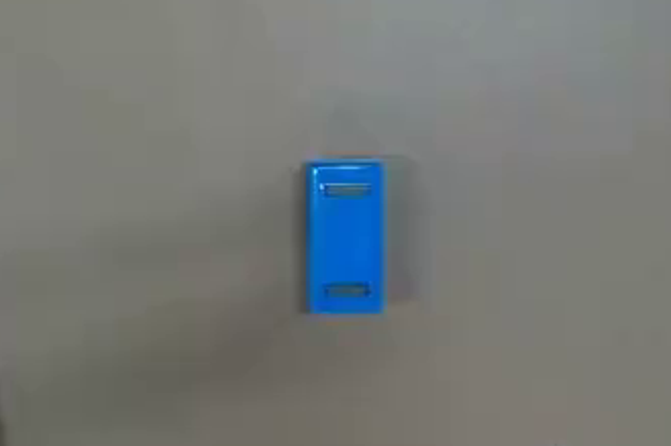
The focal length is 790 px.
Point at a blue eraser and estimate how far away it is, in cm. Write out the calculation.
Location: (345, 188)
Edge pixels: (344, 161), (344, 312)
Size in pixels = 312 - 161 = 151 px
Physical size ≈ 10.8 cm
Distance = focal length × physical size / size in pixels = 790 × 10.8 / 151 = 56.5 cm
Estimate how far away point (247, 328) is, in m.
0.60
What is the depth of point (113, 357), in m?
0.60
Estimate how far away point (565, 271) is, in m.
0.59
